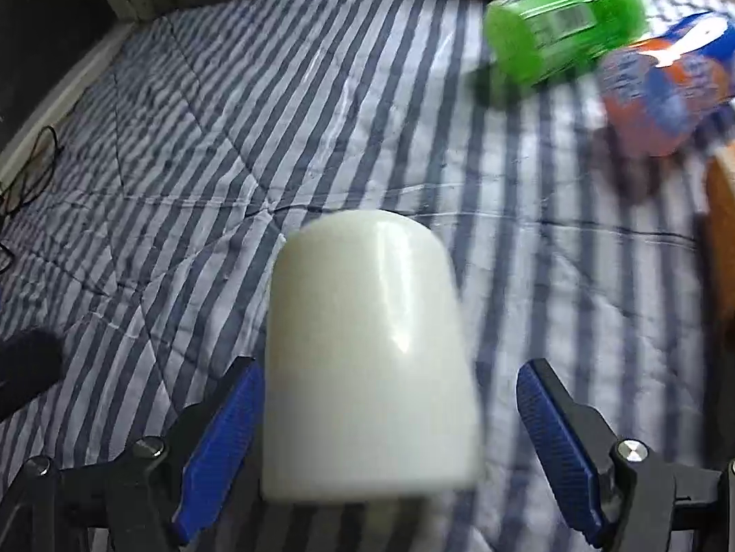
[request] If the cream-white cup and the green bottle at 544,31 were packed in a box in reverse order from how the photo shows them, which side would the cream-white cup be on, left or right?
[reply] right
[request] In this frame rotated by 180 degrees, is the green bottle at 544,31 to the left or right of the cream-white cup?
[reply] left
